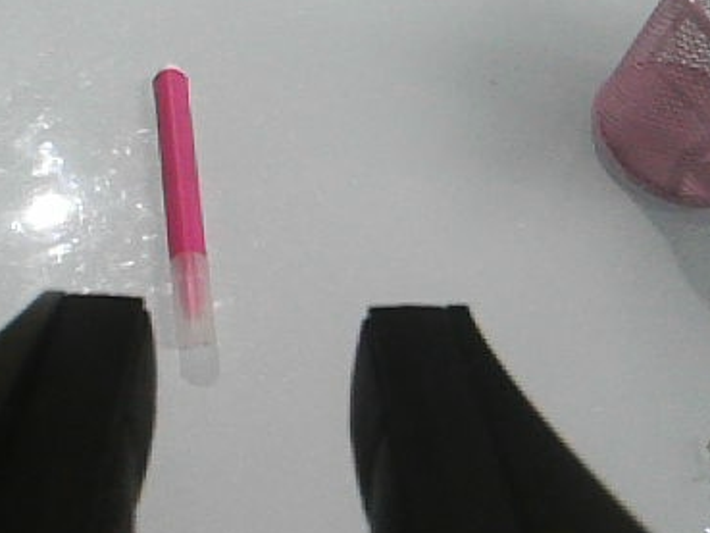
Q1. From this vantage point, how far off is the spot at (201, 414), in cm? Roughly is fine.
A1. ~36 centimetres.

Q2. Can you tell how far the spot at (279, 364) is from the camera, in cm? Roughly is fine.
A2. ~38 centimetres.

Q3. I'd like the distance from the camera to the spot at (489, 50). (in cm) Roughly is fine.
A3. ~47 centimetres.

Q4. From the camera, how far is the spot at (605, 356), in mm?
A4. ~404 millimetres.

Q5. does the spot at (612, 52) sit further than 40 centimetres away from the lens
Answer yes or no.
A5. Yes.

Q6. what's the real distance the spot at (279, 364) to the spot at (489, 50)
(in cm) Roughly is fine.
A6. ~20 centimetres.

